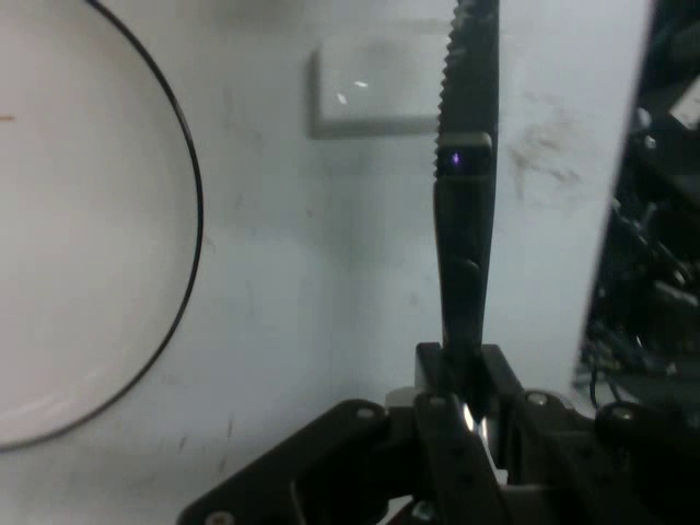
range to point (x=440, y=27):
266 mm
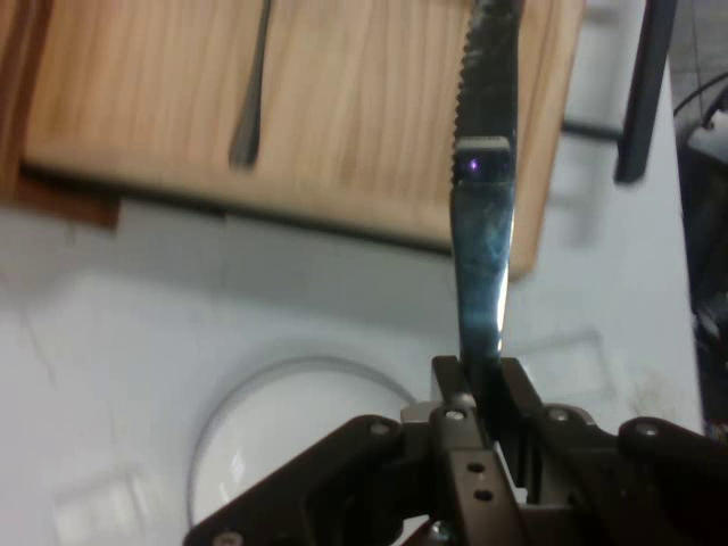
range to point (x=709, y=205):
1146 mm
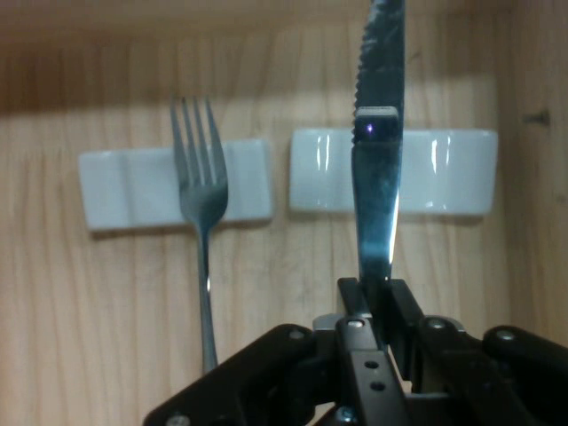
range to point (x=59, y=260):
317 mm
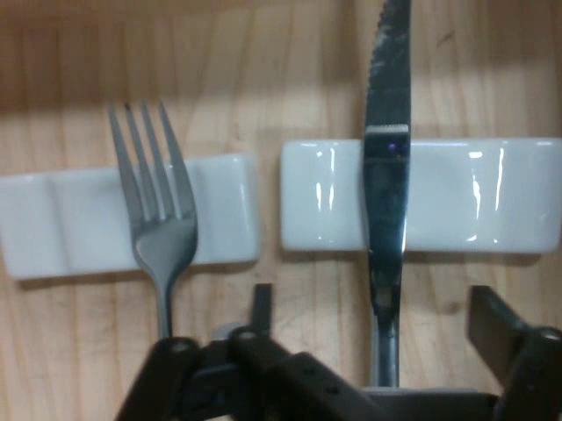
range to point (x=339, y=216):
212 mm
